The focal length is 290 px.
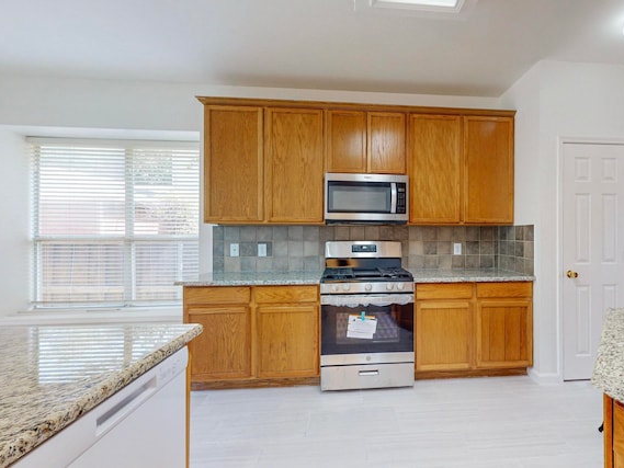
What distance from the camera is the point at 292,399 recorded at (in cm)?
222

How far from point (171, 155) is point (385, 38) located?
7.37 ft

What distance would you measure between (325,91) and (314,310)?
6.74 ft

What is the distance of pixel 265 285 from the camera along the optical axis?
2335 millimetres

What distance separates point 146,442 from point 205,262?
6.62 ft

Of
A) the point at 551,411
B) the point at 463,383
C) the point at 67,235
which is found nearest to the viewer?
the point at 551,411

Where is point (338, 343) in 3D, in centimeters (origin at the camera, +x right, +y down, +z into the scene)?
(21, 88, 234)

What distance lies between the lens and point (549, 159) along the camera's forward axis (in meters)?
2.45

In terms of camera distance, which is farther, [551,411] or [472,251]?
[472,251]

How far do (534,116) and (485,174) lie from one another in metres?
0.59

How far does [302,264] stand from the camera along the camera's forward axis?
2.86m

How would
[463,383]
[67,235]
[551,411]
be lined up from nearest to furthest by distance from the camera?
[551,411] < [463,383] < [67,235]

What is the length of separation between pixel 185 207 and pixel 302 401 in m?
2.15

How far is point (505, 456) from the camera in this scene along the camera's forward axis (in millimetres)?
1643

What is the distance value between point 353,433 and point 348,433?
1.3 inches

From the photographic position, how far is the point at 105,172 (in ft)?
9.68

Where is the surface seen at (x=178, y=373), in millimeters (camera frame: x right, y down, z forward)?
(-474, 494, 1039)

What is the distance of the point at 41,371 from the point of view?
0.76 meters

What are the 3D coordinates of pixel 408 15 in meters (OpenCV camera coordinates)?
(0.58, -1.31, 1.76)

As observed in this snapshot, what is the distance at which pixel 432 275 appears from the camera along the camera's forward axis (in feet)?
8.31

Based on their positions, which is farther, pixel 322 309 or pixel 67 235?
pixel 67 235

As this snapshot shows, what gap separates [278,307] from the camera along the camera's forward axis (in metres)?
2.34

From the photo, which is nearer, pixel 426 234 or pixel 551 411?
pixel 551 411
